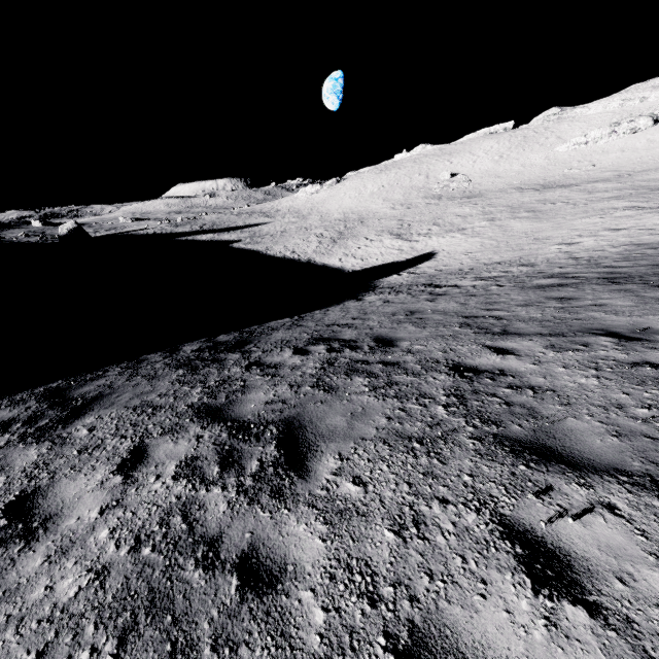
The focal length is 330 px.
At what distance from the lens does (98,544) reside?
2.82 meters

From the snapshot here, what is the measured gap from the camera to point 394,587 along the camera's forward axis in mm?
2193

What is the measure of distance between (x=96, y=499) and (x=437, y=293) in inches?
558

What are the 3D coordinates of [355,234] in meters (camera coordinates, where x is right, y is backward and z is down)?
(3.61, -45.34, -13.11)

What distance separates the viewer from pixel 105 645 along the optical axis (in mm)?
2086

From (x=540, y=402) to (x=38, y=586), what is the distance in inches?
203

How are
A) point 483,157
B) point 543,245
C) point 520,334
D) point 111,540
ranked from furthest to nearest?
point 483,157 > point 543,245 > point 520,334 > point 111,540

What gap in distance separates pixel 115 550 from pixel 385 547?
2.22 metres

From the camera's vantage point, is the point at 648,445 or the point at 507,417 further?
the point at 507,417

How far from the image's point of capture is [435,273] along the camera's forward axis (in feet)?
79.4

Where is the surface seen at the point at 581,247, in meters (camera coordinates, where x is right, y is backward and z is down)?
(14.90, -19.50, -4.84)

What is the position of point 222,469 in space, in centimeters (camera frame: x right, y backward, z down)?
(-115, -355, 151)

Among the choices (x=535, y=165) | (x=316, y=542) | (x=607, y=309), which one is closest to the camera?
(x=316, y=542)

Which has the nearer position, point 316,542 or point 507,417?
point 316,542

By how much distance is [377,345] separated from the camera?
723 cm

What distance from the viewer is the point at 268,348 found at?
327 inches

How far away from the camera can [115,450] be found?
4.19 m

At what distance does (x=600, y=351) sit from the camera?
5.16 metres

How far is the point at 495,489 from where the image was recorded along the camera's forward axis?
2775 mm

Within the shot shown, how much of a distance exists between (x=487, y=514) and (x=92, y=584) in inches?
120

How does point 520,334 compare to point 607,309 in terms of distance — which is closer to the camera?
point 520,334

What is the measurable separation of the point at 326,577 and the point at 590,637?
154 cm

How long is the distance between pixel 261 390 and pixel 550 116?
90.0 m
